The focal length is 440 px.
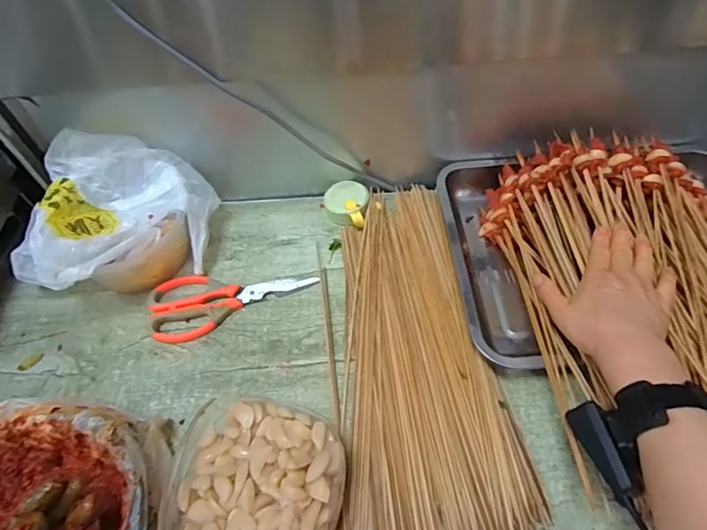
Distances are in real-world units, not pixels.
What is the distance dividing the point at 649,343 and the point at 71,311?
628 mm

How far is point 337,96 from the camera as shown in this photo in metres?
0.587

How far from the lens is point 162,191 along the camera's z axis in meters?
0.560

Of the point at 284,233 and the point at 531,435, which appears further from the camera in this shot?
the point at 284,233

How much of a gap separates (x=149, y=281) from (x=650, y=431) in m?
0.524

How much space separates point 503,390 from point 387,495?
0.159 m

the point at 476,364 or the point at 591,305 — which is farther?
the point at 476,364

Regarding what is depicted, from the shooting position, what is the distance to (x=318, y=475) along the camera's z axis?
0.376 metres

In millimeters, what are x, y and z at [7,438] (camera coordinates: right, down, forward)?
(-317, 158, 413)

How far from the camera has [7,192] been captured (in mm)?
560

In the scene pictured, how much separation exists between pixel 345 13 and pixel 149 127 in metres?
0.325

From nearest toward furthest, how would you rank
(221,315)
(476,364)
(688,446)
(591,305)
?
1. (688,446)
2. (591,305)
3. (476,364)
4. (221,315)

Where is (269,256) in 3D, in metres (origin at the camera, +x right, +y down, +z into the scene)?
(-0.112, -0.012, 0.591)

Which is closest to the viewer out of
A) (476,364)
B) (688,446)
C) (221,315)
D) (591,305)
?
(688,446)

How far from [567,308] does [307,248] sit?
323 mm

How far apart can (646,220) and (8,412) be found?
0.691 meters

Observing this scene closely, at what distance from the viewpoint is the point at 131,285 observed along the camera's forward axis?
0.532 metres

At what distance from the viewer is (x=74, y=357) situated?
0.522 m

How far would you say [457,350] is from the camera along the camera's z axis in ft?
1.603

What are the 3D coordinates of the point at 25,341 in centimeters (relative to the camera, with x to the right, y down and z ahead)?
(-39.3, 9.1, 53.5)

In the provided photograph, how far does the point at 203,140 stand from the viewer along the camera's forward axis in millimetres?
622

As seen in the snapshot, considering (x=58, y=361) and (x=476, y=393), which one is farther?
(x=58, y=361)

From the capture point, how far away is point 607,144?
57.1 cm
